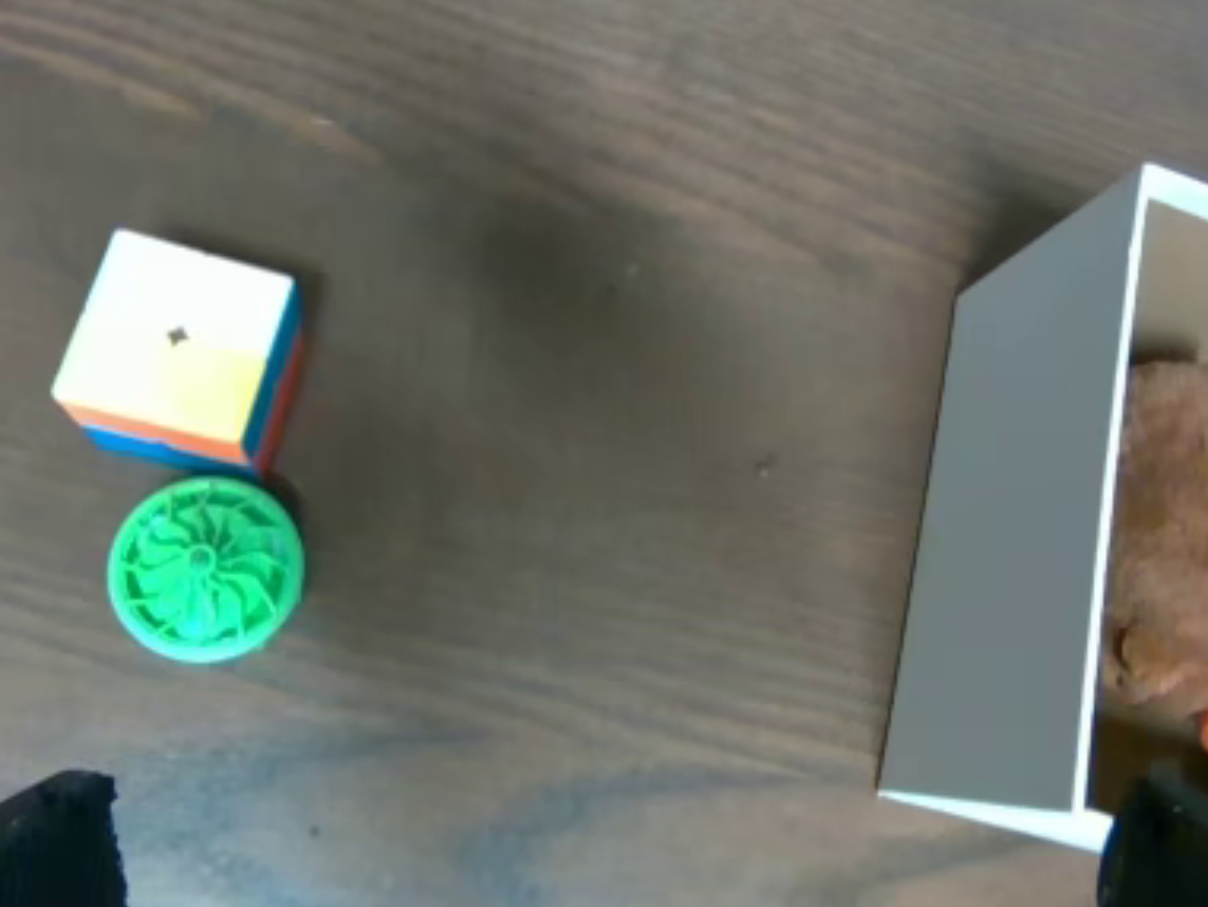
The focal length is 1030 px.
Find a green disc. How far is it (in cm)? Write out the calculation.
Position in the image: (204, 572)
Edges: (109, 570), (302, 570)
Span in pixels = 302 - 109 = 193 px
Actual span ≈ 5.1 cm
Depth = focal length × actual span / span in pixels = 1030 × 5.1 / 193 = 27.2 cm
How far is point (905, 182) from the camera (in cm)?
39.8
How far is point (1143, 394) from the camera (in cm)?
32.1
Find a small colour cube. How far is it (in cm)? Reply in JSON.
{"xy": [179, 372], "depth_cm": 27.1}
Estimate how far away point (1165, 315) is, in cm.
35.0
